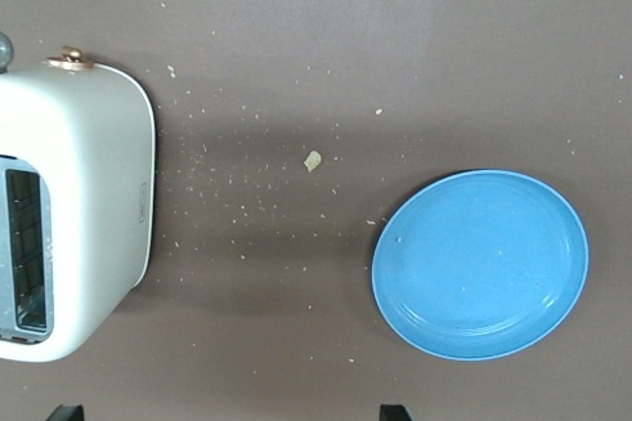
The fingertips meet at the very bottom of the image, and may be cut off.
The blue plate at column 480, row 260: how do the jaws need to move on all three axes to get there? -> 220 mm to the right, 0 mm up and 323 mm forward to reach the blue plate at column 480, row 260.
